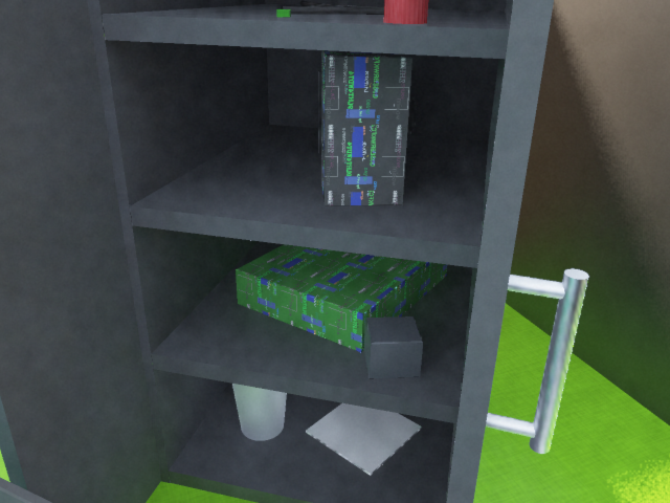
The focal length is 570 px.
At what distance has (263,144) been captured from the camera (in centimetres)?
65.6

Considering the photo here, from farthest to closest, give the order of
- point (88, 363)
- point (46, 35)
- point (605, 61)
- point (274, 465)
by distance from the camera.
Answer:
point (605, 61)
point (274, 465)
point (88, 363)
point (46, 35)

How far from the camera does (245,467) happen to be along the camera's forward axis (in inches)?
23.41

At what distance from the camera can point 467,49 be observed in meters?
0.35

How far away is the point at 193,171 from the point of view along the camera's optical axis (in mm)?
558

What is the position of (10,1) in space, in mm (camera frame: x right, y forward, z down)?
(-193, 343, -148)

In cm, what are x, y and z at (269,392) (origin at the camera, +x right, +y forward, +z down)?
(-6.8, 59.7, 14.7)

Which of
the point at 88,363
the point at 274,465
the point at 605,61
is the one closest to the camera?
the point at 88,363

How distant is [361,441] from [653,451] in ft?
1.10

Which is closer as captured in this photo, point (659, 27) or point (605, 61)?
point (659, 27)

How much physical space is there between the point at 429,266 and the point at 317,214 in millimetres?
209

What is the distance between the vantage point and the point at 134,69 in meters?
0.45

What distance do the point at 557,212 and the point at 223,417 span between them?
20.73 inches

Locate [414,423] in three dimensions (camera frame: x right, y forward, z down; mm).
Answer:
(90, 653, 197)

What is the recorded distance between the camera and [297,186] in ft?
1.71

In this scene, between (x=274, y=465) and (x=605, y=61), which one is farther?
(x=605, y=61)

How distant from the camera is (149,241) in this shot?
0.50 metres

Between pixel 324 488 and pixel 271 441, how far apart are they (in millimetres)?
87

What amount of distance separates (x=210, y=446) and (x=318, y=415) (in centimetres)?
12.6

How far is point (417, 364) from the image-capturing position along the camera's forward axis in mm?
495

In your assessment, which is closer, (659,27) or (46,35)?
(46,35)

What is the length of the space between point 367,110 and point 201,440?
0.41m

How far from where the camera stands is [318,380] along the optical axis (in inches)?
19.52
